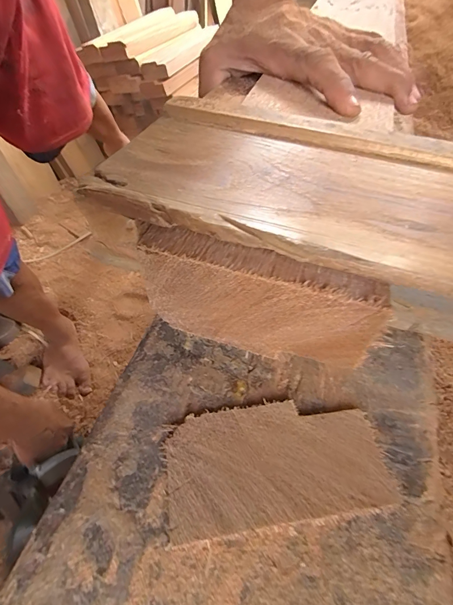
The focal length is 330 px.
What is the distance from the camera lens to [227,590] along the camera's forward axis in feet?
0.450

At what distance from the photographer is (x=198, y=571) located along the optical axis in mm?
141

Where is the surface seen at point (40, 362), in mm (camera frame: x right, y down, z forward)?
(-461, 149, 822)

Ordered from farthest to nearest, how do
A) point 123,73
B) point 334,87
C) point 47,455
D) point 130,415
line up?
point 123,73
point 47,455
point 334,87
point 130,415

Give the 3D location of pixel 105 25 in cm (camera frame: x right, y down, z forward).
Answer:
(-46.6, -106.2, 127.3)

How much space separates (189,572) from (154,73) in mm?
1381

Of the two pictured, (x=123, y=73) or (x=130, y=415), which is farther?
(x=123, y=73)

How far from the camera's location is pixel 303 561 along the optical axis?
14.4 centimetres

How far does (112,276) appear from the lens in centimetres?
101.0

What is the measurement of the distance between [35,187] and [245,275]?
4.710 feet

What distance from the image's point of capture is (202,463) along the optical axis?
0.161m

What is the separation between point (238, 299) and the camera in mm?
145

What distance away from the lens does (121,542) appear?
0.477ft

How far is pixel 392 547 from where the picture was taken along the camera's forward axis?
0.483 feet

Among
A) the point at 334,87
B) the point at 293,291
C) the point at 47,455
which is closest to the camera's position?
the point at 293,291

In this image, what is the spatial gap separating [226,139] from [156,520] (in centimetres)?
20.1

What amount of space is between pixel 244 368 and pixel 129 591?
4.46 inches

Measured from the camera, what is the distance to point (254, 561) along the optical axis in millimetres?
143

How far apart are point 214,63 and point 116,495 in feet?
1.031

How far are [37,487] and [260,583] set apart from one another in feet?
1.537

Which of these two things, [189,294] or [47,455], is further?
[47,455]

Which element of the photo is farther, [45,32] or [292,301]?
[45,32]

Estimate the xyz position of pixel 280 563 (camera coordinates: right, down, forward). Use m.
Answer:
(0.023, 0.112, 0.143)
